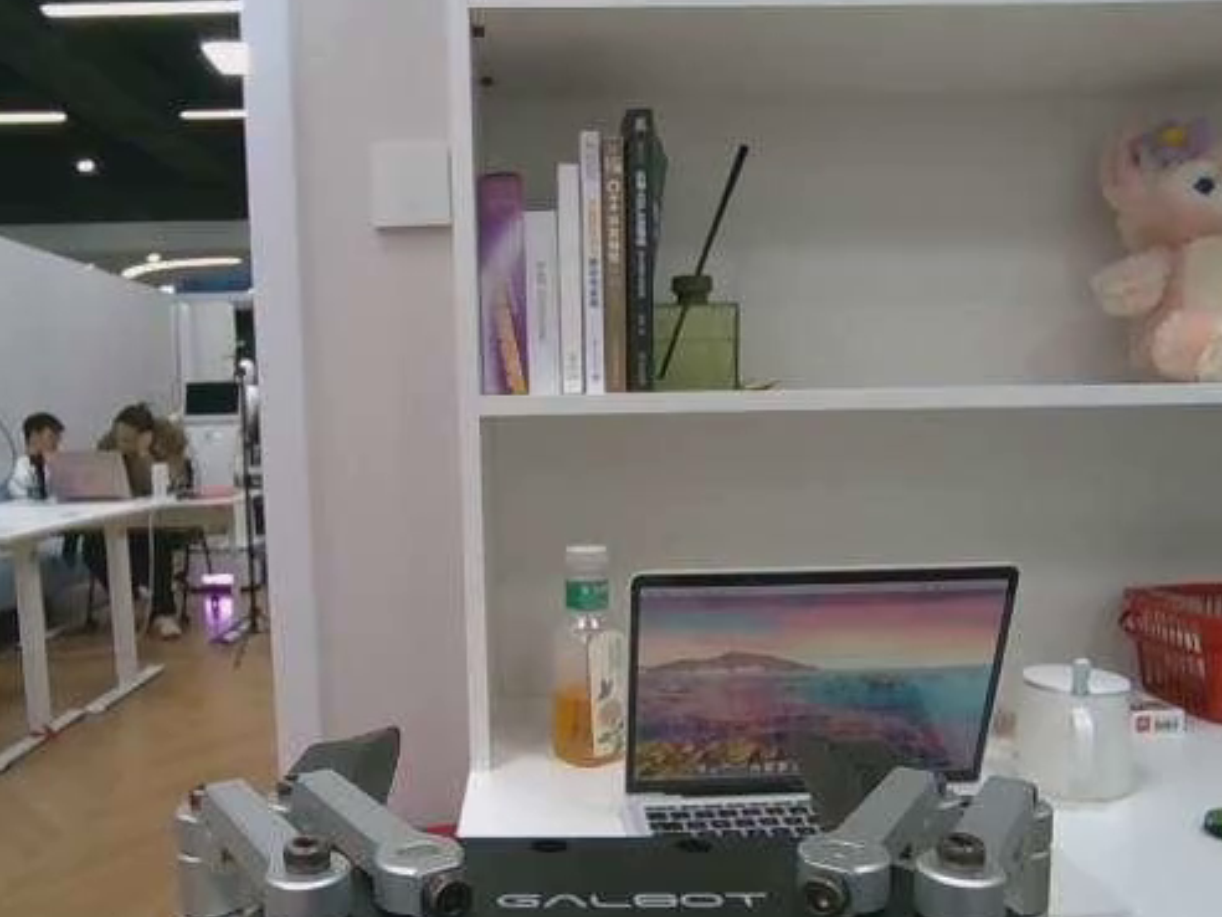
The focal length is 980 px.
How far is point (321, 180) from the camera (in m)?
1.083
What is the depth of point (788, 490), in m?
1.118
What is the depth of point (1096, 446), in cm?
111.4
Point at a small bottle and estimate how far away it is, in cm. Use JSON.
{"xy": [592, 649], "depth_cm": 89.4}
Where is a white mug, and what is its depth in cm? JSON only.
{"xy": [1074, 711], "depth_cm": 80.1}
